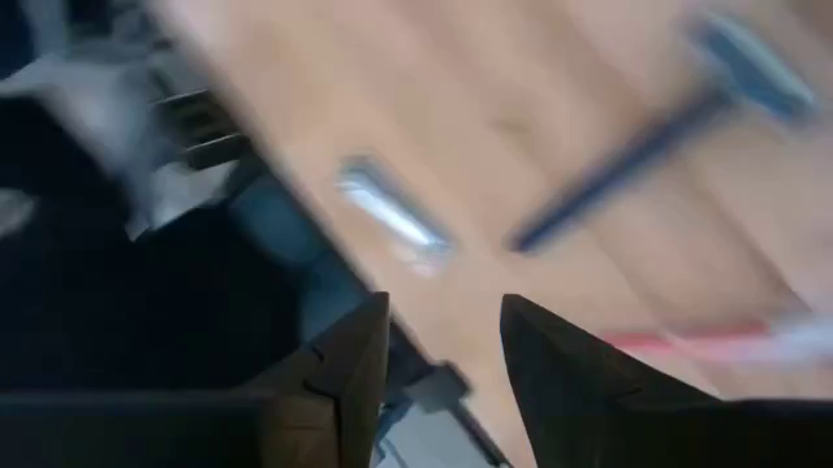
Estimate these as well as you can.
In the comparison of the razor near (x=612, y=169) and the silver tube near (x=389, y=222), the gripper's nearest is the razor.
